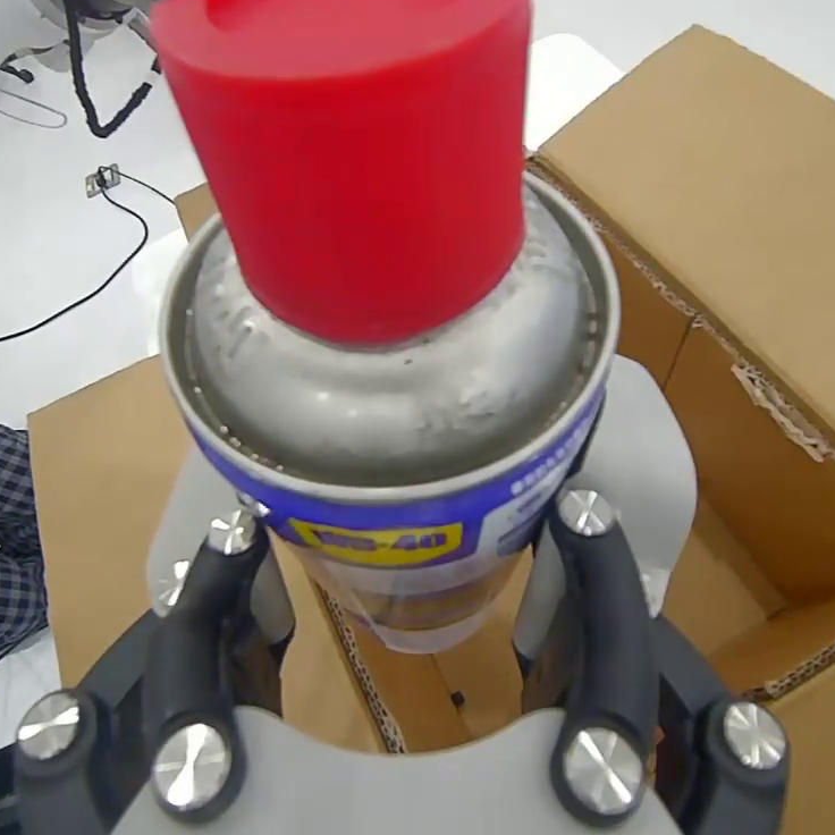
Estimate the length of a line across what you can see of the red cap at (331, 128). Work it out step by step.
Real size: about 3.3 cm
Edges: (187, 128), (522, 128)
Apparent size = 522 - 187 = 335 px
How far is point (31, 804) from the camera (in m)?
0.06
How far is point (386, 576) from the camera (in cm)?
9.1
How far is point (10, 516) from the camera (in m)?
0.75
